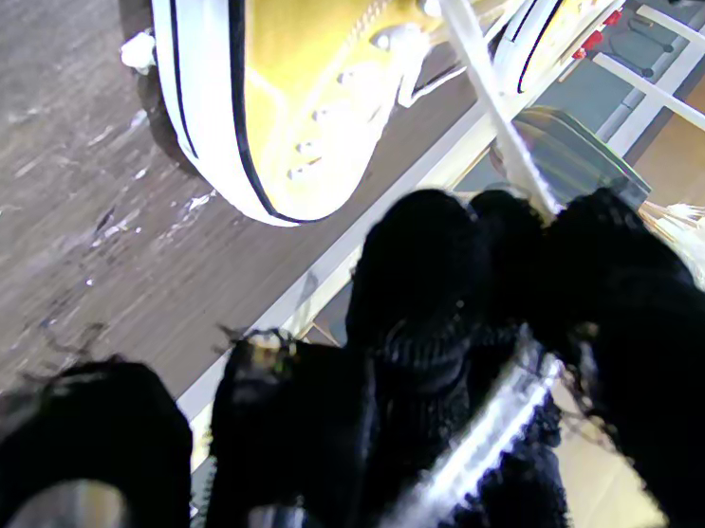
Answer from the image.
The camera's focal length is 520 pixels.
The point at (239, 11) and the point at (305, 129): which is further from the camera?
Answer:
The point at (305, 129).
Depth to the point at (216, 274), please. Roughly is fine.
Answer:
Approx. 34 centimetres.
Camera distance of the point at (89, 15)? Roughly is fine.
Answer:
Approx. 13 centimetres.
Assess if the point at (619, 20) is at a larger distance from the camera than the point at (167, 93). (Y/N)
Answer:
Y.
